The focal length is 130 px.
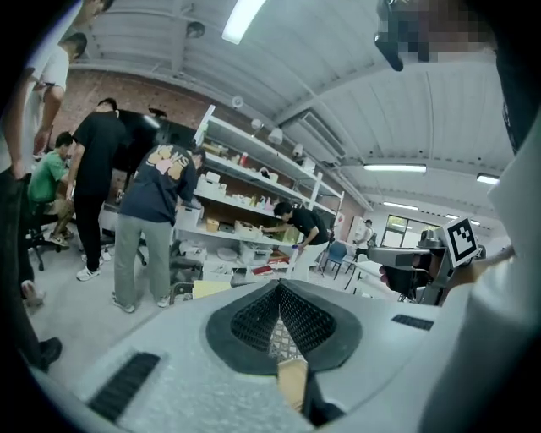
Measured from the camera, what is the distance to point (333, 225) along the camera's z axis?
104.50 inches

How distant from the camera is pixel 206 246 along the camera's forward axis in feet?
5.853

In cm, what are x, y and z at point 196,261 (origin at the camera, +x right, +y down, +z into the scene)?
(-87.5, 51.5, 127.8)

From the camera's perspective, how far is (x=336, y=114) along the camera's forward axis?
1.612 metres

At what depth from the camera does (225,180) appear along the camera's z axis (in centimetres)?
191.4

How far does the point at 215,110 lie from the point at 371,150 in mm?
2959

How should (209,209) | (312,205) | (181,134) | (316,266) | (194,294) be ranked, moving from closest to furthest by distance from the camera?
(194,294)
(181,134)
(209,209)
(312,205)
(316,266)

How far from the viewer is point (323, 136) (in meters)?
1.978

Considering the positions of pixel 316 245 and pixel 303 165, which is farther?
pixel 303 165

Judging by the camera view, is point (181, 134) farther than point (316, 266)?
No

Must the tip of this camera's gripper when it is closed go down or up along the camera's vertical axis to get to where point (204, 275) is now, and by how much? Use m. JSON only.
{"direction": "down", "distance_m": 0.576}

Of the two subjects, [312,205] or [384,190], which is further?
[384,190]

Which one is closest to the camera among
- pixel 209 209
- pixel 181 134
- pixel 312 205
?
pixel 181 134

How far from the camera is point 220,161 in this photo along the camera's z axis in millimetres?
1290

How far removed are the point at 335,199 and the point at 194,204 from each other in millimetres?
3464

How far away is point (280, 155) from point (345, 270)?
12.150 ft

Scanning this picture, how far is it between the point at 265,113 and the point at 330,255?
10.783 feet

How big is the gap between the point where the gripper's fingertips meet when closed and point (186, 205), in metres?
1.443

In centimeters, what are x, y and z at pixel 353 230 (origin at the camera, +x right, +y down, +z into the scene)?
(316.6, 56.0, 458.7)

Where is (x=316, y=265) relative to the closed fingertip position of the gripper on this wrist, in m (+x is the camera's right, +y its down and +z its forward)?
(0.960, 1.054, 2.610)

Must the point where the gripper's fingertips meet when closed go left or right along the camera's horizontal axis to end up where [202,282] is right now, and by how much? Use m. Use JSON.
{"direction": "left", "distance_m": 0.291}

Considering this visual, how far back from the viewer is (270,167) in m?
2.279

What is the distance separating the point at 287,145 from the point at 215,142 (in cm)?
143.2

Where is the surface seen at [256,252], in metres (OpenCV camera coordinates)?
(-0.235, 0.493, 1.697)

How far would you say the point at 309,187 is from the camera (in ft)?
9.482

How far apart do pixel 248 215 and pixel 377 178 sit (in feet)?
12.126

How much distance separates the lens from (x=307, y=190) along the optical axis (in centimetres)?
289.9
